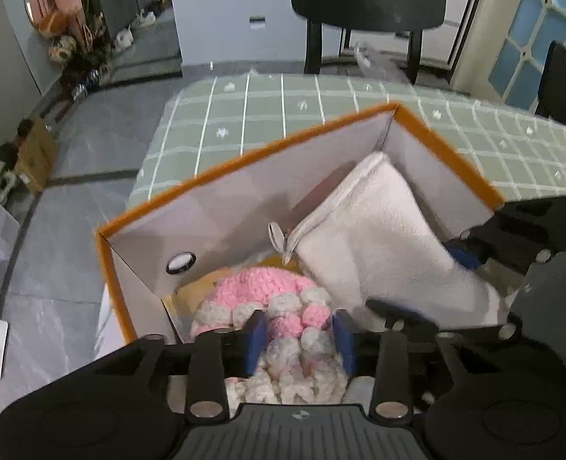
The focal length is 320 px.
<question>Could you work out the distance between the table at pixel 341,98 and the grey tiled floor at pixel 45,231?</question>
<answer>55.6 inches.</answer>
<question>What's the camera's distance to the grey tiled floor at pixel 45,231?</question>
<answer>45.3 inches.</answer>
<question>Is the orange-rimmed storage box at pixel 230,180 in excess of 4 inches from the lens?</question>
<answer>Yes.</answer>
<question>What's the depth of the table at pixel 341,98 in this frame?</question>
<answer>14.7 inches.</answer>
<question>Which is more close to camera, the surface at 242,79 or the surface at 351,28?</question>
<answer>The surface at 242,79.</answer>
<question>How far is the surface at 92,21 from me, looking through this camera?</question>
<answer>67.6 inches.</answer>
